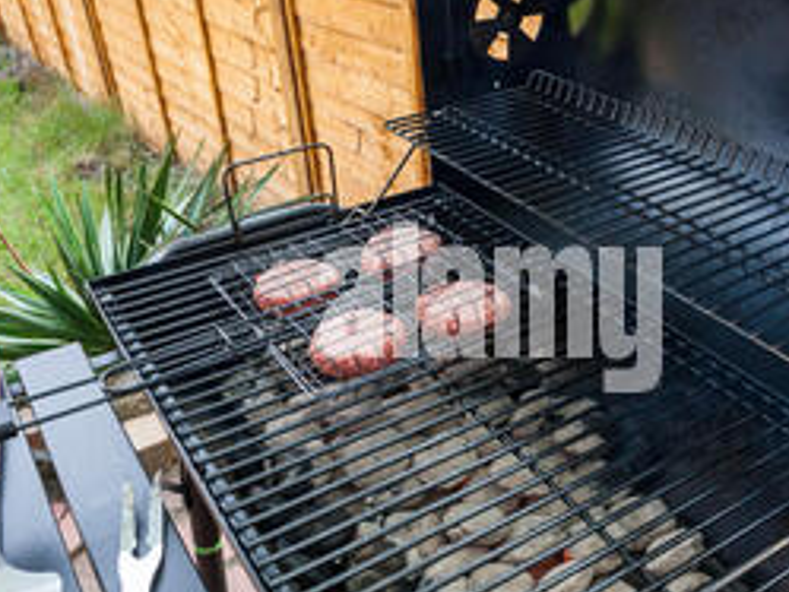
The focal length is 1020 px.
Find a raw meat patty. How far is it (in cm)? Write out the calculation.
Location: (356, 343)
Edge pixels: (308, 352), (404, 330)
Apparent span = √((404 - 308)² + (352 - 330)²) = 98 px
True span ≈ 10.0 cm
Depth = focal length · true span / apparent span = 1020 · 10.0 / 98 = 104.1 cm
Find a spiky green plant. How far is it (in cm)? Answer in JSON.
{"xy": [83, 261], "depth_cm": 180.7}
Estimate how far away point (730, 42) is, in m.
1.046
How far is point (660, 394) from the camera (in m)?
1.039
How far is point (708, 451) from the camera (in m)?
0.980
